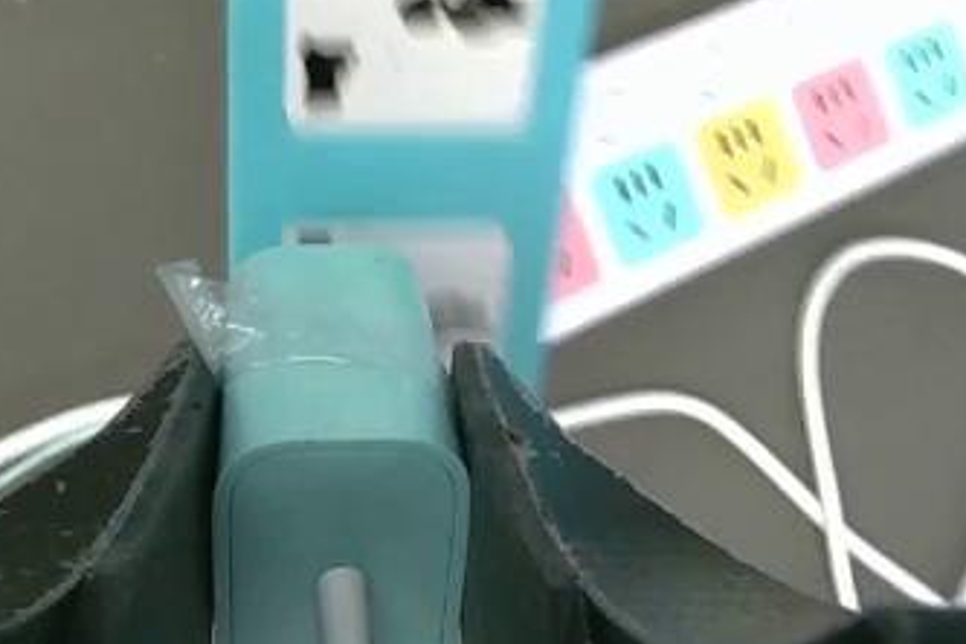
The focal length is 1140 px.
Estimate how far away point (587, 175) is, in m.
0.371
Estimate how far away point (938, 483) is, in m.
0.441
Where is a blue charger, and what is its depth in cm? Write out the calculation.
Pixel: (337, 442)
Endpoints: (219, 483), (465, 483)
Size in the image = 465 - 219 = 246 px
Physical size: about 2.6 cm
Distance from the camera = focal length * physical size / size in the image = 1140 * 2.6 / 246 = 12.0 cm
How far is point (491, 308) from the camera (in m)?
0.177
